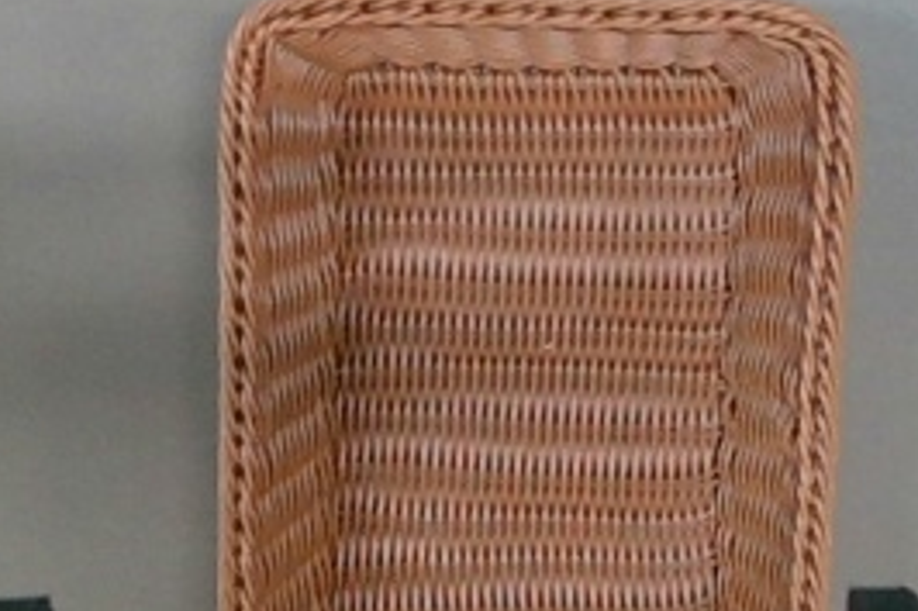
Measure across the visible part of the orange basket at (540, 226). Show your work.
True span ≈ 24.1 cm
Edge pixels: (227, 397), (837, 417)
Span in the image = sqrt((837 - 227)^2 + (417 - 397)^2) = 610 px
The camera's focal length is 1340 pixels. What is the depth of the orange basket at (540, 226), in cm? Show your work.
Depth = focal length * true span / span in the image = 1340 * 24.1 / 610 = 52.9 cm
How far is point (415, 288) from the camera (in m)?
0.578
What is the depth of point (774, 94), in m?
0.539
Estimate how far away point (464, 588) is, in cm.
59.3
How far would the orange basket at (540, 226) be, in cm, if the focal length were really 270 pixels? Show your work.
Depth = focal length * true span / span in the image = 270 * 24.1 / 610 = 10.7 cm
